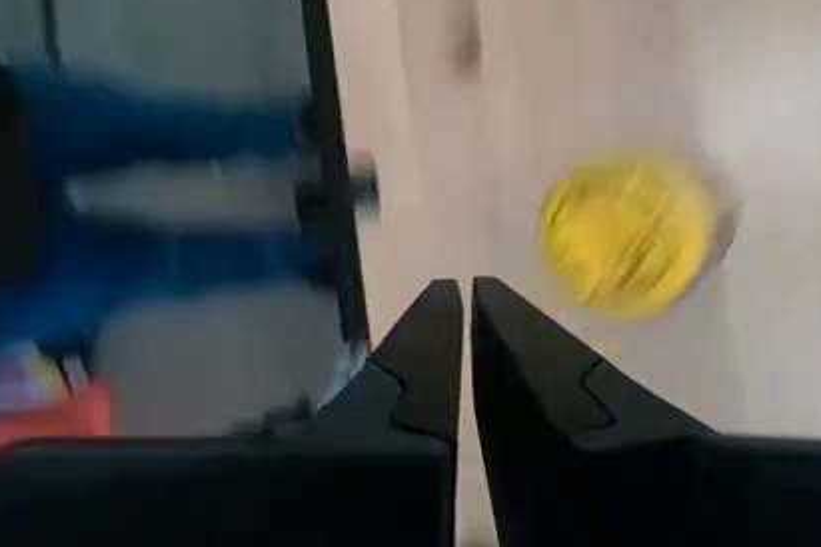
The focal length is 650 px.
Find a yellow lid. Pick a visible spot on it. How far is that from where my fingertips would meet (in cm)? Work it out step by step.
Where the fingertips would meet: at (462, 300), depth ≈ 10.9 cm
Yellow lid: at (630, 208), depth ≈ 19.0 cm
Ahead = object depth − fingertip depth = 19.0 − 10.9 = 8.1 cm
Right of the fingertips ≈ 5.7 cm
Down from the fingertips ≈ -1.3 cm
Straight-line distance = √(ahead² + right² + down²) = √(8.1² + 5.7² + (-1.3)²) = 10.0 cm
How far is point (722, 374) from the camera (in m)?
0.272
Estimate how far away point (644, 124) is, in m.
0.289
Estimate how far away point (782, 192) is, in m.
0.260
